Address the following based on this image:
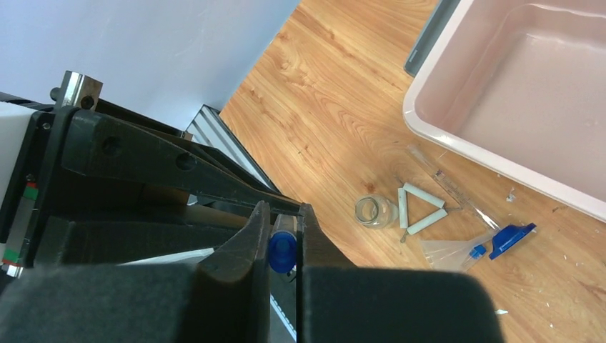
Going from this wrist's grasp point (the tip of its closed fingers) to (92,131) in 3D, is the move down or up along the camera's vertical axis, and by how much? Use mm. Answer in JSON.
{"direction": "up", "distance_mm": 33}

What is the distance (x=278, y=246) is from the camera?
0.100 m

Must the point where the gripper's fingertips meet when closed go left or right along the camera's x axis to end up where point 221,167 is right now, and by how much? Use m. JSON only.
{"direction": "left", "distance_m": 0.036}

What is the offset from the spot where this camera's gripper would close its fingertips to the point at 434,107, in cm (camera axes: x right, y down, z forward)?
(15.1, -8.7, 18.2)

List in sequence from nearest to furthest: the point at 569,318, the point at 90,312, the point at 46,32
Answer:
1. the point at 90,312
2. the point at 569,318
3. the point at 46,32

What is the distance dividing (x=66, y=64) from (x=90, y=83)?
0.459m

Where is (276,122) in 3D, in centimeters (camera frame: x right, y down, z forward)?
(-4.3, -8.6, 56.3)

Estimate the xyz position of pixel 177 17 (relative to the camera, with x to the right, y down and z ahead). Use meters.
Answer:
(-0.207, -0.257, 0.516)

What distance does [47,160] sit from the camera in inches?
4.26

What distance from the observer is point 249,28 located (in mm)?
612

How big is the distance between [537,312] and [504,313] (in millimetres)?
32

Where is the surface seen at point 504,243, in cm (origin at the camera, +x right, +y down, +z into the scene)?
(21.6, 7.8, 32.3)

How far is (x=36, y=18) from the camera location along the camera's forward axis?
16.12 inches

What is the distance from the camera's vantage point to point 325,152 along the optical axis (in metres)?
0.502

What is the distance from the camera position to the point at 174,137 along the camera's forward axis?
15.4cm

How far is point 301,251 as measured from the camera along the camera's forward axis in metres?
0.088

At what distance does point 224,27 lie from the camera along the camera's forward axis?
580 mm

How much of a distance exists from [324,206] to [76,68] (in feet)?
1.462

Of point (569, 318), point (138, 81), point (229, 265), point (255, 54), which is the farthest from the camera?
point (255, 54)

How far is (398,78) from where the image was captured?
457mm

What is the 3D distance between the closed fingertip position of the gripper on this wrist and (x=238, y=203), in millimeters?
27

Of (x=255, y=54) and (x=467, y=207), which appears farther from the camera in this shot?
(x=255, y=54)

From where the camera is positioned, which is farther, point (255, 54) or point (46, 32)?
point (255, 54)

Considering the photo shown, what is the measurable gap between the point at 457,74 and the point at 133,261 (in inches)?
13.78

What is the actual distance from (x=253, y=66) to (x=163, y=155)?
527 millimetres

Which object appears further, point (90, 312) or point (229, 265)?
point (229, 265)

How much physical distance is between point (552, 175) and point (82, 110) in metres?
0.430
